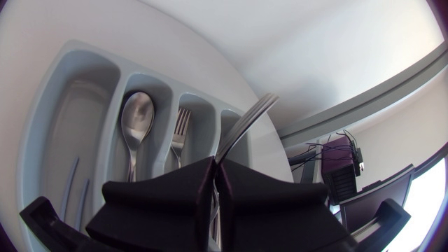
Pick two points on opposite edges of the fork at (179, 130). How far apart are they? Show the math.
Actual size ≈ 6.7 cm
Endpoints: (175, 156), (184, 109)
Apparent size = √((184 - 175)² + (156 - 109)²) = 48 px
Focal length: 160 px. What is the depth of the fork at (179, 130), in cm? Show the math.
Depth = focal length · actual size / apparent size = 160 · 6.7 / 48 = 22.3 cm
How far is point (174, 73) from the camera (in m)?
0.270
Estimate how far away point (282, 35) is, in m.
0.395
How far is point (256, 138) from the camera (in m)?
0.369
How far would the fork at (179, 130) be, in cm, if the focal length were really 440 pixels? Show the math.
Depth = focal length · actual size / apparent size = 440 · 6.7 / 48 = 61.4 cm
